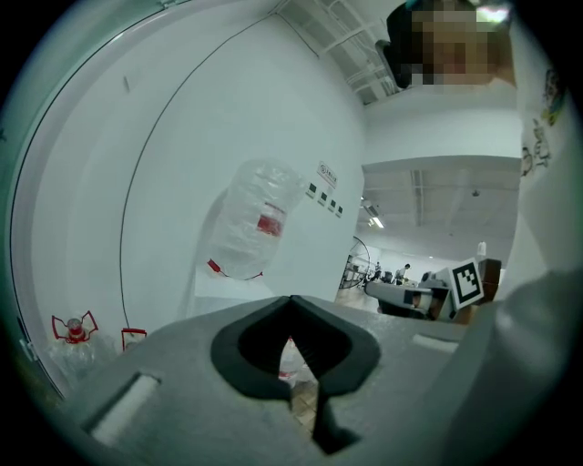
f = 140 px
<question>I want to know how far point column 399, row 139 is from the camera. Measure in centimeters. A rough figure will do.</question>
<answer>119 cm</answer>
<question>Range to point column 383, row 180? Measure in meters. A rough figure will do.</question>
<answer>3.05 m</answer>
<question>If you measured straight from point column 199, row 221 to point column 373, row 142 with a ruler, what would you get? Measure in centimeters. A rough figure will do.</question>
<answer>208 cm</answer>
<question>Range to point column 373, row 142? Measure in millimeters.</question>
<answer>1466 mm</answer>
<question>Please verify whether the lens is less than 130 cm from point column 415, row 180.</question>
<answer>nope</answer>
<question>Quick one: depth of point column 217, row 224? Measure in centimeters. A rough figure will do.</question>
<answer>45 cm</answer>
